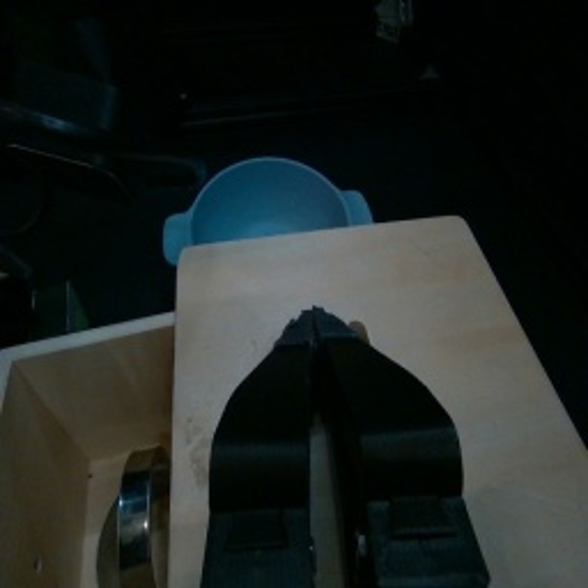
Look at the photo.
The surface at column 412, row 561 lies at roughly 64 mm from the camera.
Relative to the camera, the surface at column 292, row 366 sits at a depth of 102 mm.
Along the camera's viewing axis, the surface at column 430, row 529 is 68 mm out.
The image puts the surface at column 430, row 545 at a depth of 66 mm.
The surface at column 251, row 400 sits 86 mm from the camera.
